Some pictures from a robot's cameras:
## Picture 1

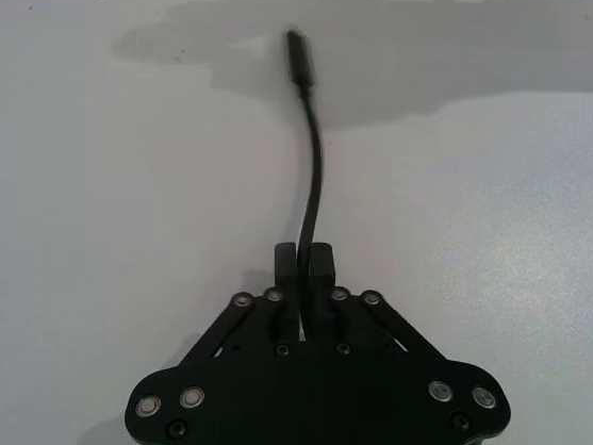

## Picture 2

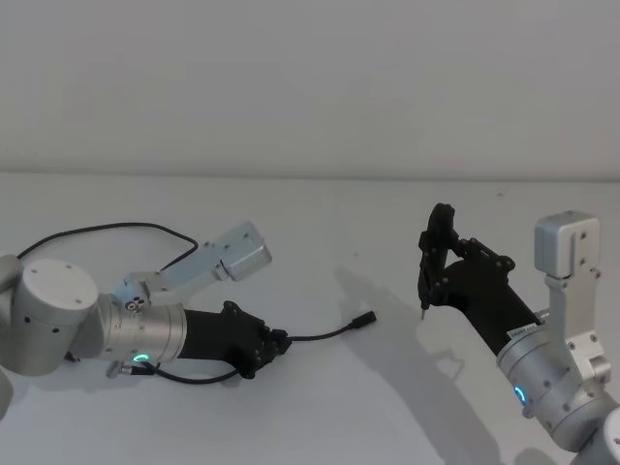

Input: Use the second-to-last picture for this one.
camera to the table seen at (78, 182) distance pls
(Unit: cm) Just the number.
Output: 20.9
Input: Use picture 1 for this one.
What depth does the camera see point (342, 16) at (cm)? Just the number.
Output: 23.9
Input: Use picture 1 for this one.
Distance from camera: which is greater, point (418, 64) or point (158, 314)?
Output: point (418, 64)
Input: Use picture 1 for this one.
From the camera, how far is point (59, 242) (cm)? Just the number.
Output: 19.8
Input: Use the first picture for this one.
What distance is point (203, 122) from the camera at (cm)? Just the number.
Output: 21.8
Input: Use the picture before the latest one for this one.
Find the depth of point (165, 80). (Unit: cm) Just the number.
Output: 22.8
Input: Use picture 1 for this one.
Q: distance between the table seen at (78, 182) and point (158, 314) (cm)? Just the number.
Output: 8.3
